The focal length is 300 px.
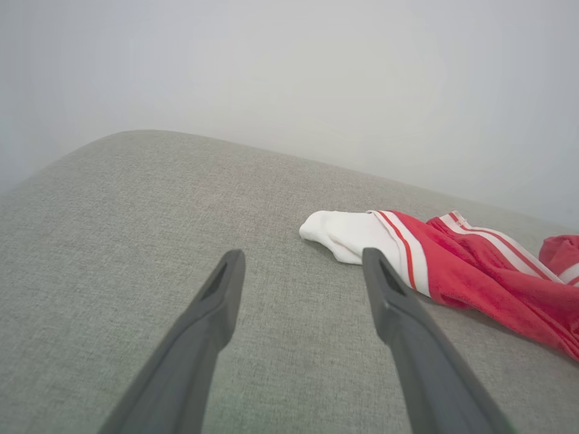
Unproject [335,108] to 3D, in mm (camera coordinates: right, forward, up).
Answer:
(86, 550, 204)

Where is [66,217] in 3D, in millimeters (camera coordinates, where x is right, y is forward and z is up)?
(-190, 258, -1)

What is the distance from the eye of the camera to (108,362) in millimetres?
172

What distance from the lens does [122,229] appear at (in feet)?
0.825

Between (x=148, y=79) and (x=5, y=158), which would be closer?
(x=148, y=79)

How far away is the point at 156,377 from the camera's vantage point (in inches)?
2.58

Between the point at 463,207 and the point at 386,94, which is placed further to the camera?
the point at 386,94

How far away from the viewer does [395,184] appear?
0.388 m

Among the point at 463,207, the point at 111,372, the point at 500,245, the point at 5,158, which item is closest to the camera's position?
the point at 111,372

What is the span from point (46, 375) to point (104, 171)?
222 mm

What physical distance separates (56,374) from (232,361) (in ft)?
0.309

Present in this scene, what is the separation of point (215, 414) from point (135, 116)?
2.019ft

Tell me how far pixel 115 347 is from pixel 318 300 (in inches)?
5.09

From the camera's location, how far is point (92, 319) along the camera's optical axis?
0.189 meters

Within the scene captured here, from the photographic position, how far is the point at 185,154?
0.379 metres

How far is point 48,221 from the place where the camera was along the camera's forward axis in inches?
9.99

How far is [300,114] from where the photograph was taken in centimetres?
56.6

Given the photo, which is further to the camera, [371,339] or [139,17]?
[139,17]

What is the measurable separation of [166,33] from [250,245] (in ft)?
1.536

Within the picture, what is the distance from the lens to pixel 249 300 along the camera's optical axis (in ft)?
0.688

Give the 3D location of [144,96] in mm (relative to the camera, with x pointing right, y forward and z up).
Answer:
(-284, 586, 237)

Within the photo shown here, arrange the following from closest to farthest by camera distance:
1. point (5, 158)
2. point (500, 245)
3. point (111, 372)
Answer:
point (111, 372)
point (500, 245)
point (5, 158)

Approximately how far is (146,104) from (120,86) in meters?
0.057
